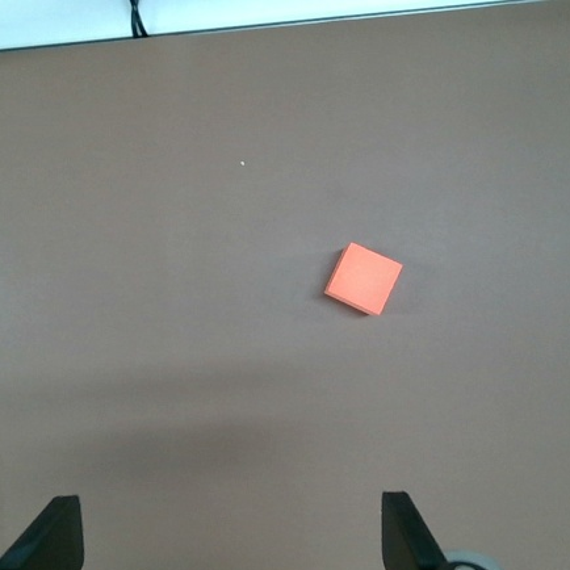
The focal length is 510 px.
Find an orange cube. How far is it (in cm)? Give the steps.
Position in the image: (364, 279)
Opposite edges: (335, 266), (392, 292)
Apparent size = sqrt((392 - 335)^2 + (292 - 266)^2) = 63 px
Physical size: about 6.8 cm
Distance = focal length * physical size / apparent size = 510 * 6.8 / 63 = 55.0 cm
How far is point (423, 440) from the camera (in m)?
0.608
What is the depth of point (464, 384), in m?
0.605
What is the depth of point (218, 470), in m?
0.621
